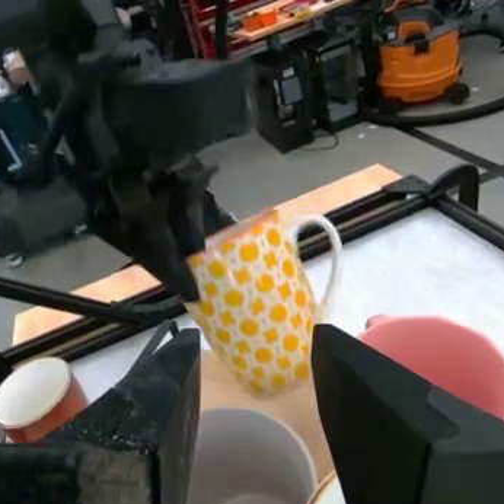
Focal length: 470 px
- how far is the hand from the cream mug at (x=239, y=446) at the finger tips
Roughly is fine. Spell it out.
- nineteen centimetres
